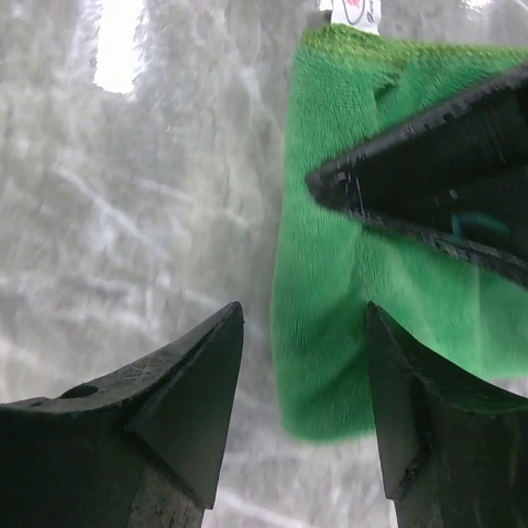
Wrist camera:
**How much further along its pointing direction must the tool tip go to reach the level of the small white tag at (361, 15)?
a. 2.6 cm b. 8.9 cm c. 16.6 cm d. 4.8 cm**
b

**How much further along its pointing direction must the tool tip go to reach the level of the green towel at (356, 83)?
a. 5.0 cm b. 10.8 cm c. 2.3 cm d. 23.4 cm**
a

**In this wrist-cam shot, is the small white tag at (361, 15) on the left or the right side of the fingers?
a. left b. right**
b

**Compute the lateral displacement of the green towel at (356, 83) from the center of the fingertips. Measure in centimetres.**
right 1.7 cm

